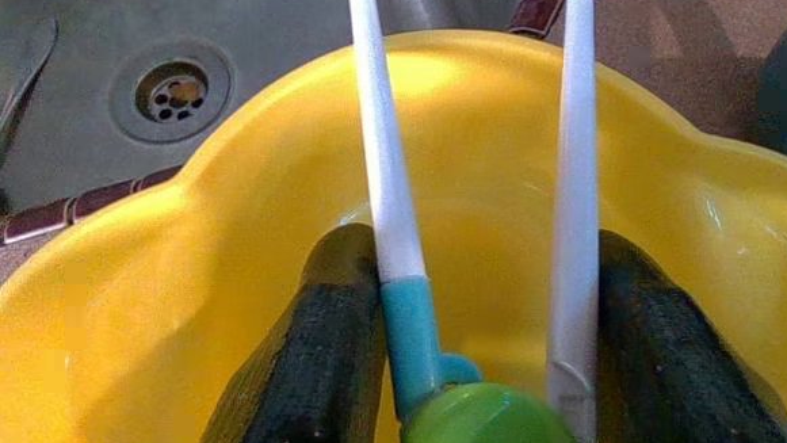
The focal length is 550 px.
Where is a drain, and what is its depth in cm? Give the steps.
Pixel: (169, 91)
Opposite edges: (111, 92), (228, 92)
Size in pixels = 228 - 111 = 117 px
Physical size ≈ 8.4 cm
Depth = focal length * physical size / size in pixels = 550 * 8.4 / 117 = 39.5 cm
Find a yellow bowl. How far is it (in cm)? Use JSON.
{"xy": [137, 313], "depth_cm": 10.6}
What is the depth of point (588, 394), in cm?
7.8
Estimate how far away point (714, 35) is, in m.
0.187
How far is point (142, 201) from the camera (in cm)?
10.0
